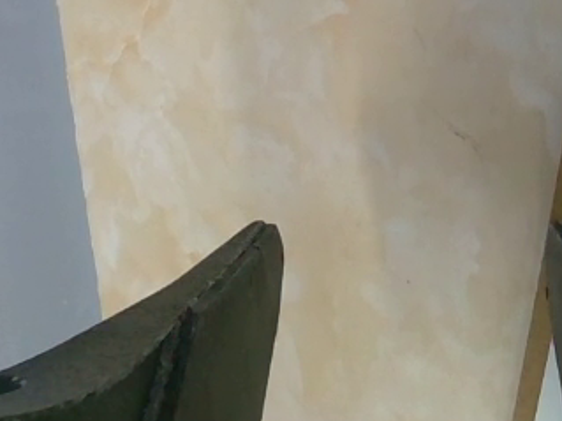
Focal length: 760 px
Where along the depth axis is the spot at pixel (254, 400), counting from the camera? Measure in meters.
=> 0.127
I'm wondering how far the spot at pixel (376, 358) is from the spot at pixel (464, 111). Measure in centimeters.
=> 7.1
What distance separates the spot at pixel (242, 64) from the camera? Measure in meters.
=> 0.203
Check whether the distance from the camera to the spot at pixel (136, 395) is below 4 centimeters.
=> No.
